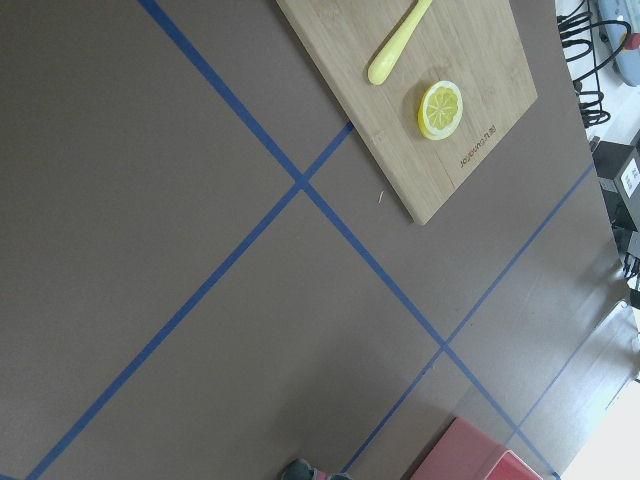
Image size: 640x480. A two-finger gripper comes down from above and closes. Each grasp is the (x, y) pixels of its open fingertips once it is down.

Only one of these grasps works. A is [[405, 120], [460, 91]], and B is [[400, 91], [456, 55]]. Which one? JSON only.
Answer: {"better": "A", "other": "slips"}

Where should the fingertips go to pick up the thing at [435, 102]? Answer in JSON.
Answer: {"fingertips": [[426, 146], [441, 71]]}

